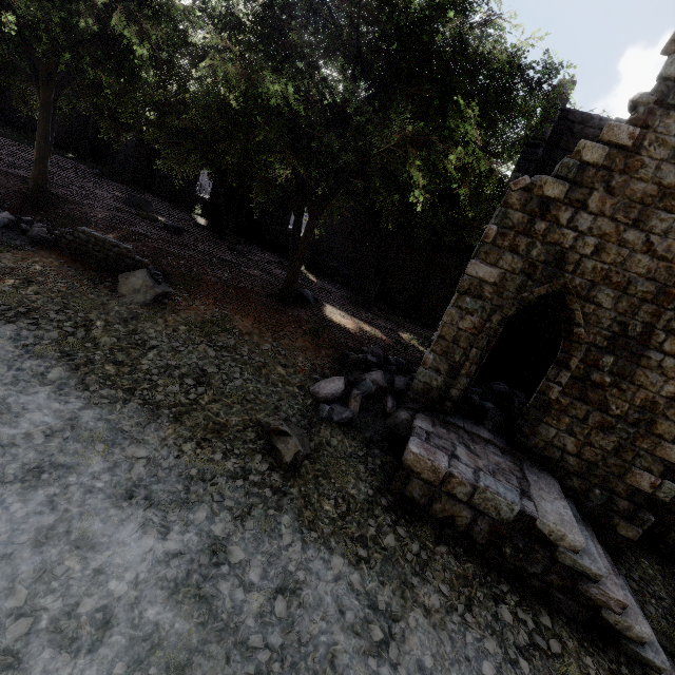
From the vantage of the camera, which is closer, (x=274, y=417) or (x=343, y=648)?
(x=343, y=648)

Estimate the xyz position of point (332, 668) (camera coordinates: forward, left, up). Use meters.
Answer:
(4.55, 0.06, -4.46)

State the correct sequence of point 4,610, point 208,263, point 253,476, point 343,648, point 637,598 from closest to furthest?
point 4,610
point 343,648
point 253,476
point 637,598
point 208,263

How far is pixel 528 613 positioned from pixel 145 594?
650cm

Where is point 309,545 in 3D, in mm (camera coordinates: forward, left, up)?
(5781, 479, -3568)

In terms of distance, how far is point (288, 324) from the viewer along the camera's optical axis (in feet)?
37.3

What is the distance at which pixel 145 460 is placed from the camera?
5996mm

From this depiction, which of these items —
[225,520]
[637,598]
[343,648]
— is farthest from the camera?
[637,598]

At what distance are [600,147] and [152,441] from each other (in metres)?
10.5

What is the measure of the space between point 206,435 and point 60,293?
5.89 meters

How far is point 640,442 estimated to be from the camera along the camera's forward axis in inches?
296

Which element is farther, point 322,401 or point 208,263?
point 208,263

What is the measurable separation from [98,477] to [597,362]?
10.0 meters

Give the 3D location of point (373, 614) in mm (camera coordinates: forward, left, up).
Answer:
(5270, -568, -4323)

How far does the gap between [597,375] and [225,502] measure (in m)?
8.21

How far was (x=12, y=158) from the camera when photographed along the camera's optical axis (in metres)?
16.2

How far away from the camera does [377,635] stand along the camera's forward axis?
503cm

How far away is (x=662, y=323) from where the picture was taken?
702 cm

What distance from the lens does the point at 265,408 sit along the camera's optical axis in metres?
8.00

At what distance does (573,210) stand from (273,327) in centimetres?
831

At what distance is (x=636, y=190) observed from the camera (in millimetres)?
6793

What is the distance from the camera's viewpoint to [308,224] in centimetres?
1193
